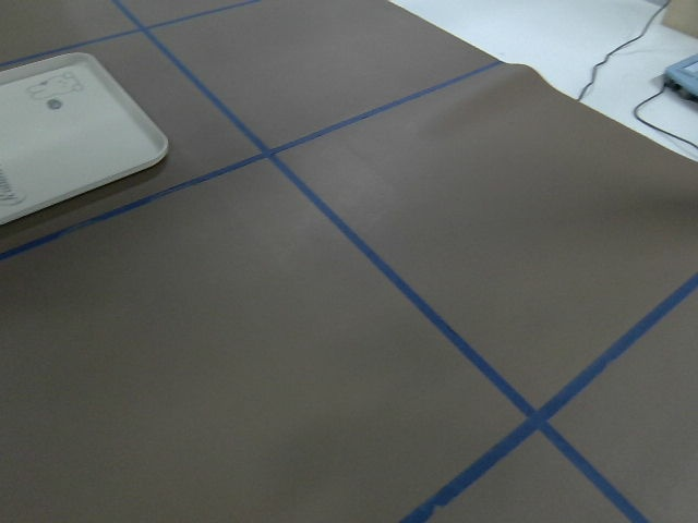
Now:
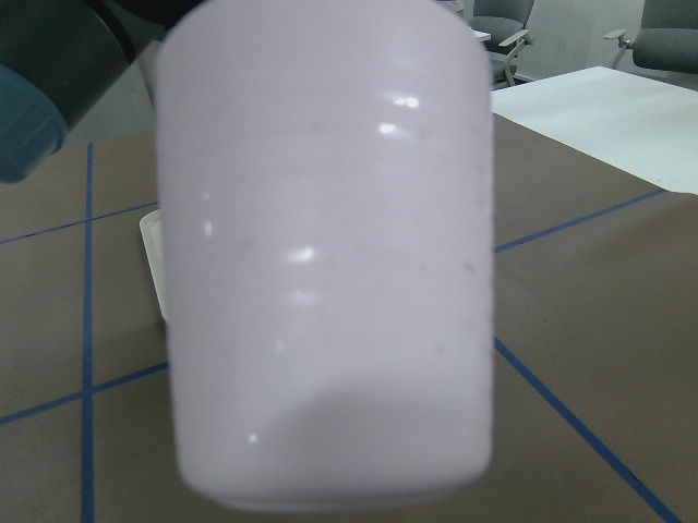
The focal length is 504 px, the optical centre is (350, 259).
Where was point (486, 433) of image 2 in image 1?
moved
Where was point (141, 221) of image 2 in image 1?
out of view
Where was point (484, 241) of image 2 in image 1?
moved
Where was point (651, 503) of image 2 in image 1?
[462, 350]
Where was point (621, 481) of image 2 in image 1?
[438, 333]
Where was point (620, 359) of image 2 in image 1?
[446, 225]
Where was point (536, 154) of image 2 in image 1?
[384, 23]
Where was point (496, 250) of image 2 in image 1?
[341, 124]
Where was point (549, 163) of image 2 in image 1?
[396, 34]
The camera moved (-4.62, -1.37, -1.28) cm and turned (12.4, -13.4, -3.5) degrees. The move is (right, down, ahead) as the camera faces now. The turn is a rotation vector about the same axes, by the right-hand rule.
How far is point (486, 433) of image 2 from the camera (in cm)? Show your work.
In image 1: it moved, so can't triangulate
Depth ≈ 13.9 cm
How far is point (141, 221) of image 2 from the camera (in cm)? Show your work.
In image 1: out of view, so can't triangulate
Depth ≈ 79.6 cm
